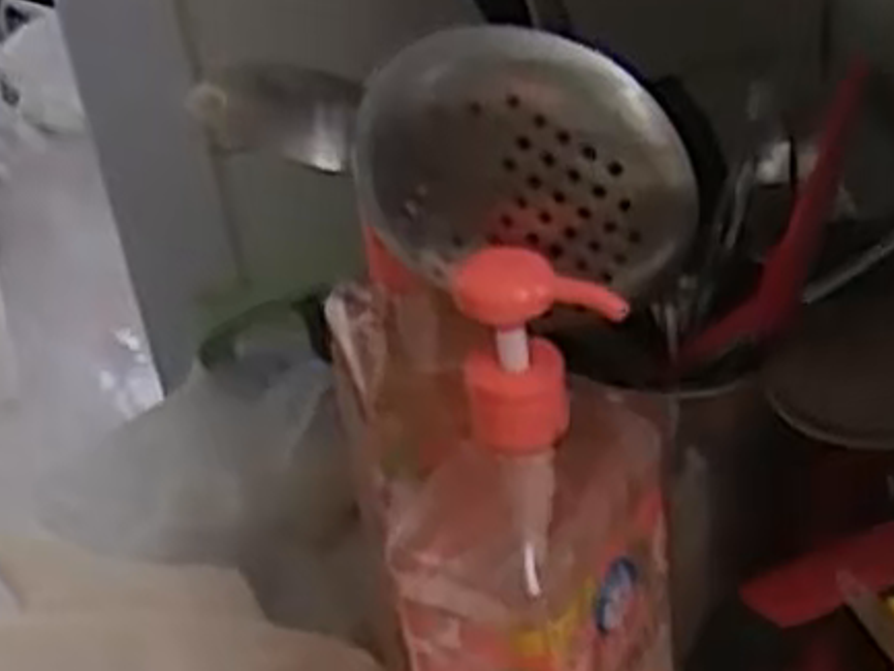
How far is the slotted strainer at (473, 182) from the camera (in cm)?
52.5
